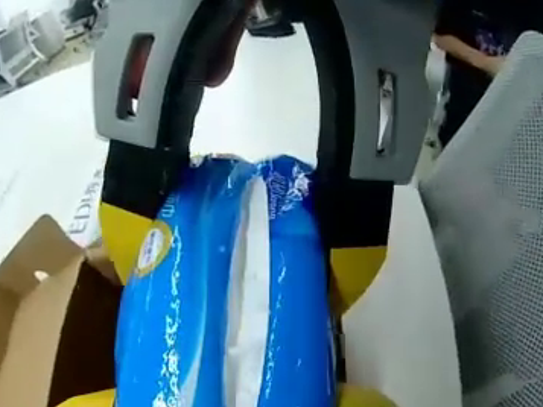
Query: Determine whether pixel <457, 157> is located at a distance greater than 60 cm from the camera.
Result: no
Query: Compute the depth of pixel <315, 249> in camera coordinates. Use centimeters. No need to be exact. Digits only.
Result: 10
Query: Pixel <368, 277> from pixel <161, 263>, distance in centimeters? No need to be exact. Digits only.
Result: 7
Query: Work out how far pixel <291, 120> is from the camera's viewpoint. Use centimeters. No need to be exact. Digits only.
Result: 41
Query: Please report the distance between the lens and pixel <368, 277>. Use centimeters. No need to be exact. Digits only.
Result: 11
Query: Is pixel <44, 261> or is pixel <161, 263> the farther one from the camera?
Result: pixel <44, 261>
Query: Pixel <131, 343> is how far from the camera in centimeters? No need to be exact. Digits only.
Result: 8
